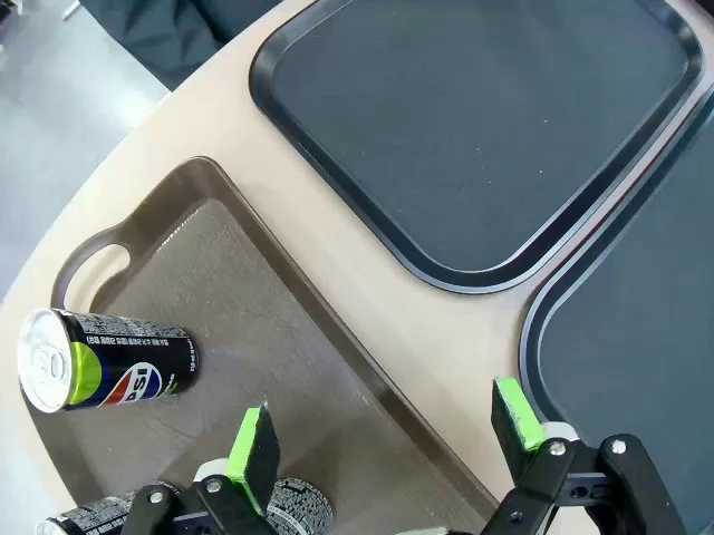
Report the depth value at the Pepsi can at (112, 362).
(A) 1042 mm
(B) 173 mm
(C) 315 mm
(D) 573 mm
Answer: B
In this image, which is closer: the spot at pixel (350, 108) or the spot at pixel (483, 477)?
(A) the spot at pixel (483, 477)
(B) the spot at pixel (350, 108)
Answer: A
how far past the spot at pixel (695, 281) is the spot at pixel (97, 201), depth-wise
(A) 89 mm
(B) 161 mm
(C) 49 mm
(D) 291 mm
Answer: A
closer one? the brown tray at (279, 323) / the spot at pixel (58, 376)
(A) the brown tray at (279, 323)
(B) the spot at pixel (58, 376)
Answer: B
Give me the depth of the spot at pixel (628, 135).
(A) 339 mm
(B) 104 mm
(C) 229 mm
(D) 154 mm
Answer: C
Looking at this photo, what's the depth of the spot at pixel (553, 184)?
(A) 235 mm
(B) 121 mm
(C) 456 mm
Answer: A
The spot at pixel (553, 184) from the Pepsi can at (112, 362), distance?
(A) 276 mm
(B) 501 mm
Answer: A
